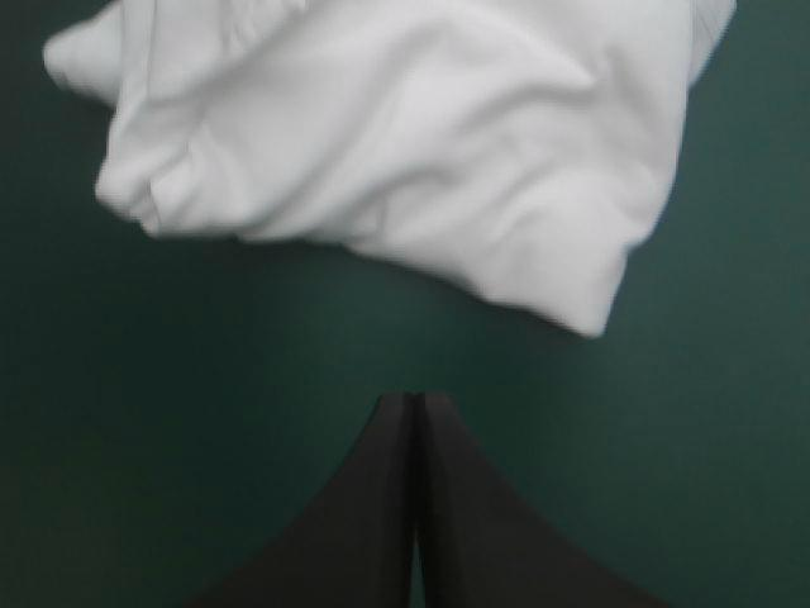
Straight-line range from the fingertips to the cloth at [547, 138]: 0.17 m.
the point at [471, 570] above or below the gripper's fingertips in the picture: Below.
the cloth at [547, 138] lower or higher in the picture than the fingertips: Higher.
